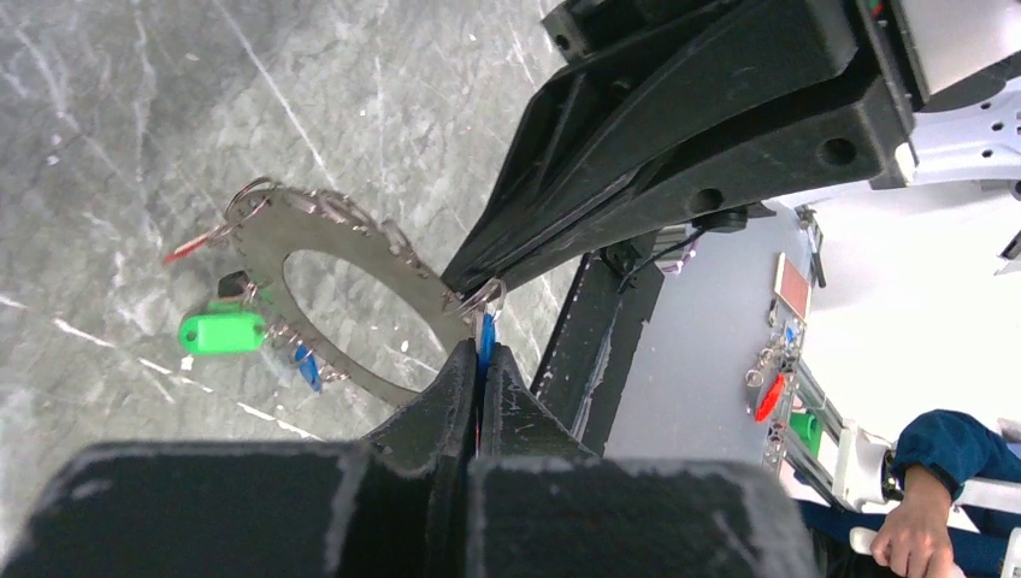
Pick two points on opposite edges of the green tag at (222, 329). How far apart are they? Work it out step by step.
Actual size ≈ 2.5 cm
Edges: (222, 308), (222, 353)
Apparent size = 353 - 308 = 45 px
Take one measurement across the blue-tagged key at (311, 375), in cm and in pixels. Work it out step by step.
Actual size ≈ 3.5 cm
Edges: (297, 345), (320, 392)
Apparent size = √((320 - 297)² + (392 - 345)²) = 52 px
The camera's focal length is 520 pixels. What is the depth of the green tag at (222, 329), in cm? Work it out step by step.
Depth = focal length × actual size / apparent size = 520 × 2.5 / 45 = 28.9 cm
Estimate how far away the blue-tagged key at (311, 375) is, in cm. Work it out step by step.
Depth = focal length × actual size / apparent size = 520 × 3.5 / 52 = 35.0 cm
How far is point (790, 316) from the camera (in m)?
0.888
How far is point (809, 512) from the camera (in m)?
1.019
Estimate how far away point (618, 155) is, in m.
0.140
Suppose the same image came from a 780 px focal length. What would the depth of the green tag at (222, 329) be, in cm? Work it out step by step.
Depth = focal length × actual size / apparent size = 780 × 2.5 / 45 = 43.3 cm
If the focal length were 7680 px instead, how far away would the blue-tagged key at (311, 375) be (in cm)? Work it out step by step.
Depth = focal length × actual size / apparent size = 7680 × 3.5 / 52 = 516.9 cm
